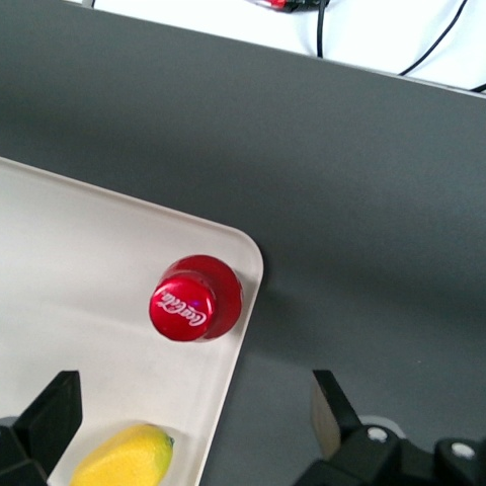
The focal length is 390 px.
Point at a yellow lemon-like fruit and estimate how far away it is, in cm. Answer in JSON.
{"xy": [134, 458], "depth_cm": 28.9}
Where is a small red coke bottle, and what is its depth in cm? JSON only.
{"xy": [196, 299], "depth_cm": 18.9}
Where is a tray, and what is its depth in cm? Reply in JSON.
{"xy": [25, 268], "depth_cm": 34.8}
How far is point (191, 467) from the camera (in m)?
0.33
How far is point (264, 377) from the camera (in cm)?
33.5
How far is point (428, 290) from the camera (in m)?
0.34
